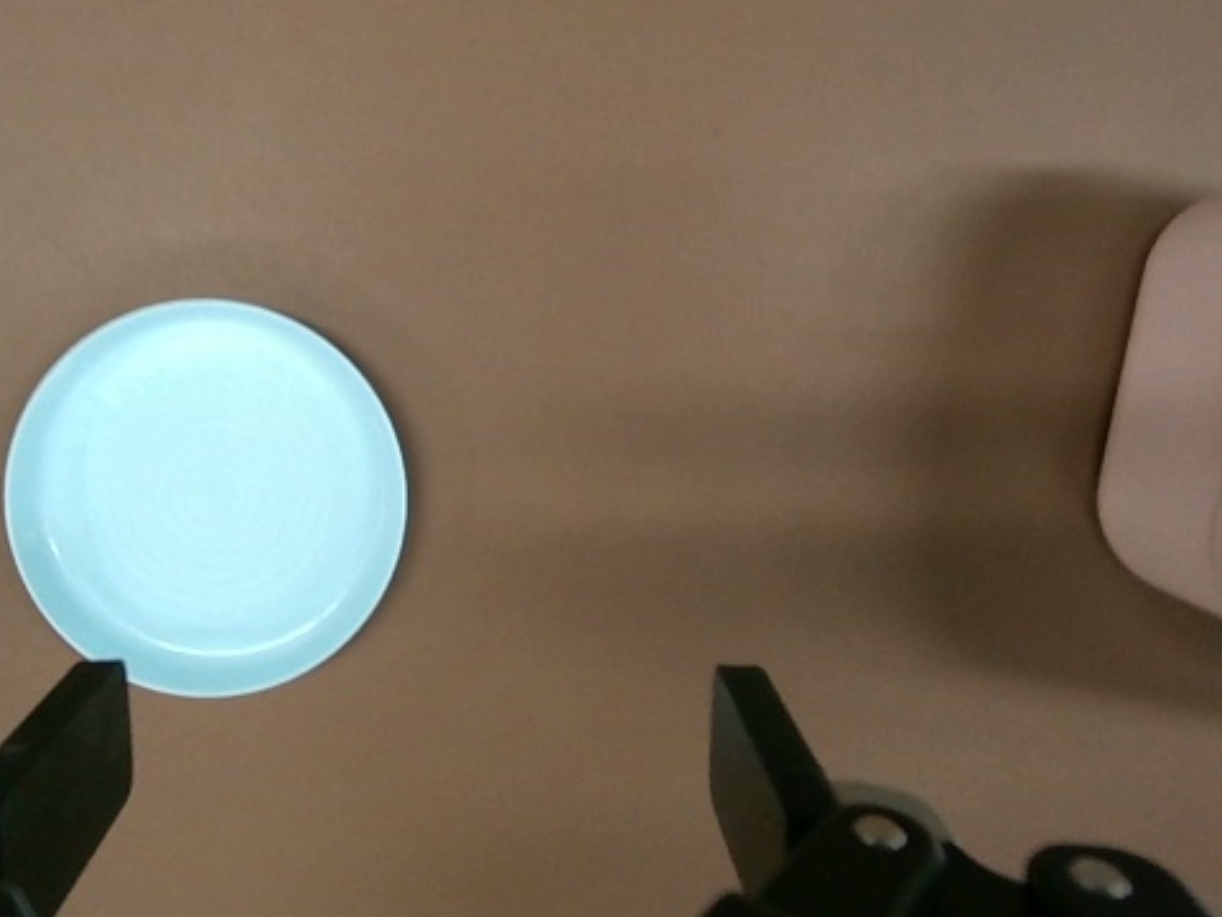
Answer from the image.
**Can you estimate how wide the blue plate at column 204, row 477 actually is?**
Around 18.6 cm across.

